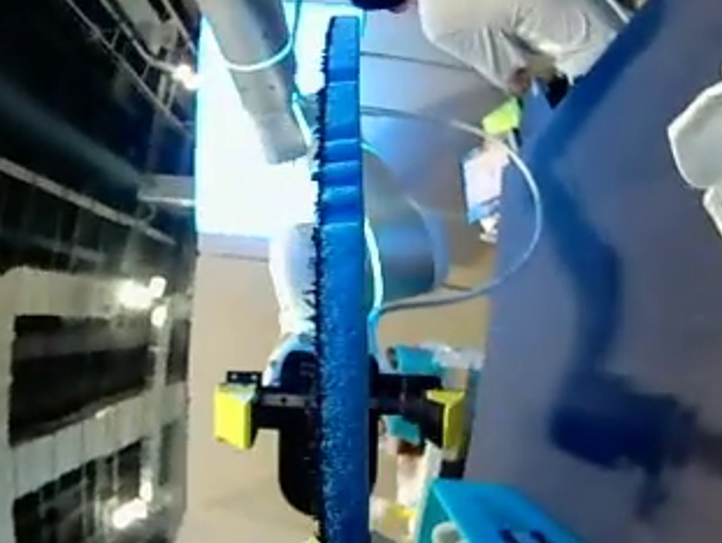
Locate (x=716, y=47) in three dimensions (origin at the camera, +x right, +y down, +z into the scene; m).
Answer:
(0.323, -0.223, 0.332)

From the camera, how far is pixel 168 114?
230.68 inches

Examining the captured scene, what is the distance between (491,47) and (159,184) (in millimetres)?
5332

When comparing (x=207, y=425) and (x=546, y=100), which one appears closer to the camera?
(x=546, y=100)

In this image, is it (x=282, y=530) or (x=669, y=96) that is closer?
(x=669, y=96)

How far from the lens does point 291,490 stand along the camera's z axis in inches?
11.93

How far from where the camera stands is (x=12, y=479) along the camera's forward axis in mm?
3586

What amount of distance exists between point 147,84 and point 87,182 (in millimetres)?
1535

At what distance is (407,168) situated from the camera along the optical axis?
2.336m

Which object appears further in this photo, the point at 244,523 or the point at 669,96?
the point at 244,523

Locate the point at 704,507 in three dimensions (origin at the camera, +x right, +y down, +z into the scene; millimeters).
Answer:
(266, 167, 275)

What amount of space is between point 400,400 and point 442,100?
7.063 feet

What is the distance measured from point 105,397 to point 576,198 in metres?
5.765

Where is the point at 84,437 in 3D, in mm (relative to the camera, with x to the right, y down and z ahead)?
(-3152, 1780, 4706)

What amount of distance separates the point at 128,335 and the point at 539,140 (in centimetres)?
575.3

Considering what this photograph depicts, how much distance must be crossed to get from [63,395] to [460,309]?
4.316 meters

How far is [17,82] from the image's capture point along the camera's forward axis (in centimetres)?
341.7

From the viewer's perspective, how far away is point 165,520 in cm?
588.0

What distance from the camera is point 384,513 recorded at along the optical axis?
1847 millimetres

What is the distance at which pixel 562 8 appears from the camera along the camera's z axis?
37.16 inches

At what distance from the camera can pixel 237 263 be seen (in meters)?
2.430

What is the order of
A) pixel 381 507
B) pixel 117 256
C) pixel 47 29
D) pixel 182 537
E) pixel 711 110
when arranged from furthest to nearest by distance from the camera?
pixel 117 256
pixel 47 29
pixel 182 537
pixel 381 507
pixel 711 110

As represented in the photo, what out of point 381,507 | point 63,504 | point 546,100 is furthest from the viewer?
point 63,504
